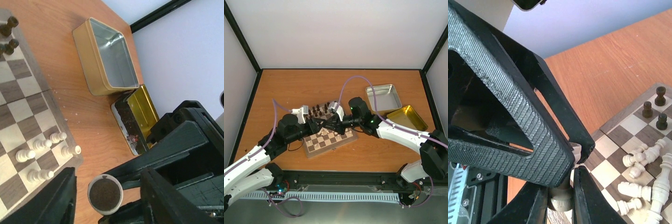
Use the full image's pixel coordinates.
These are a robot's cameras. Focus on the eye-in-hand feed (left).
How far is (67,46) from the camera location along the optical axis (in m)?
0.425

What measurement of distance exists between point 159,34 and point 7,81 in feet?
2.414

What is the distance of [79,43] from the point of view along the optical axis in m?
0.444

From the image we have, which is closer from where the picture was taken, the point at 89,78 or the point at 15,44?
the point at 15,44

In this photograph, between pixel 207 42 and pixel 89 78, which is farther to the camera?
pixel 207 42

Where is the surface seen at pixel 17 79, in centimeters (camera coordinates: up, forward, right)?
(4.8, 26.5, -14.1)

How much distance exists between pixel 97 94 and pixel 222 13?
1.960ft

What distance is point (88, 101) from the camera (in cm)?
43.5

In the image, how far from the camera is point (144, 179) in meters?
0.083

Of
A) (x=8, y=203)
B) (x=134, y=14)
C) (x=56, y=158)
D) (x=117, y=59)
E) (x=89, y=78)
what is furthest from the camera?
(x=134, y=14)

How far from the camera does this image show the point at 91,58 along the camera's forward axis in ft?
1.407

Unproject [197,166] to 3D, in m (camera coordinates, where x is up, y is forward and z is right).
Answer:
(-0.038, 0.129, 0.060)

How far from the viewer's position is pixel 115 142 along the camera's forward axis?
1.570 feet

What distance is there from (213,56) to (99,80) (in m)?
0.509

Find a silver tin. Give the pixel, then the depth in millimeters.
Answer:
[107,56], 575 millimeters

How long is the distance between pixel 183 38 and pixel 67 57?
1.816ft

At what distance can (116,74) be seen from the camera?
0.582 m

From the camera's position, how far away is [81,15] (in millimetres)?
512
